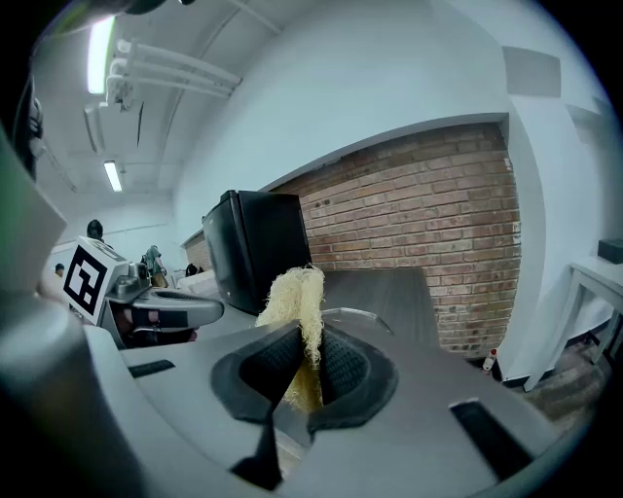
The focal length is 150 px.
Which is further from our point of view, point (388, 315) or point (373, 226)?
point (373, 226)

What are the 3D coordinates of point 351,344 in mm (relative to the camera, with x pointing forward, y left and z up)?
(65, -21, -50)

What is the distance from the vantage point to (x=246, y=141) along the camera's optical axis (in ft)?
3.317

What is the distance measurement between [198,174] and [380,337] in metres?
2.496

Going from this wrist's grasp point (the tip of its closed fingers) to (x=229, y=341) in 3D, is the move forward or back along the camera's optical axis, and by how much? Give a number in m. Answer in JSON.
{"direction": "back", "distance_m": 0.045}

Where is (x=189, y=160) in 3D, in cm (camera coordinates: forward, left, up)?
(183.3, 200.3, 140.0)

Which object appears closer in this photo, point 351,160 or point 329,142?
point 329,142

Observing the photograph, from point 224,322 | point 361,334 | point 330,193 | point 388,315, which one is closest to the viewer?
point 361,334

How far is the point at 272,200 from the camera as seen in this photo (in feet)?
1.995

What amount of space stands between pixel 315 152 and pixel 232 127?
105.5 cm

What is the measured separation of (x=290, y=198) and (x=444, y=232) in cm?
78.3

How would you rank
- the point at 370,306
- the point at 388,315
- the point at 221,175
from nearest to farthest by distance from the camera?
the point at 388,315, the point at 370,306, the point at 221,175

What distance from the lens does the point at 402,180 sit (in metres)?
0.642

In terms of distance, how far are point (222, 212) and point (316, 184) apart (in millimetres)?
619

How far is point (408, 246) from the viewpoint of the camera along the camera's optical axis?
2.250 ft

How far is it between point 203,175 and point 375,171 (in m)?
1.970

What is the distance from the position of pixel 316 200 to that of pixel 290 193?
235 mm

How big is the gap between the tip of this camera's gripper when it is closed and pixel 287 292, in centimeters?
2.5

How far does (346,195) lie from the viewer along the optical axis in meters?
0.827

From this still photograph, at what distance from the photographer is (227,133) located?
3.754 feet

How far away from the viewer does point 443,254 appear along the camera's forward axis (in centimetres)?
58.9

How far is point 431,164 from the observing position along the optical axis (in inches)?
21.42

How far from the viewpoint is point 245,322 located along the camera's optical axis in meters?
0.494

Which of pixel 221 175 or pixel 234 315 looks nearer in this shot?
pixel 234 315

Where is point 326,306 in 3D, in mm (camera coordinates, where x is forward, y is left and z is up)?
(523, -61, -231)

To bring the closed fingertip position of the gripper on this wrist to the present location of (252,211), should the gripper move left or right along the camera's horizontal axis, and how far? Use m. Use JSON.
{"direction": "left", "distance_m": 0.211}

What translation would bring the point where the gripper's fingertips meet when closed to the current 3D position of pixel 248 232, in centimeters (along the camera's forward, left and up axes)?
(40.3, 21.5, 9.7)
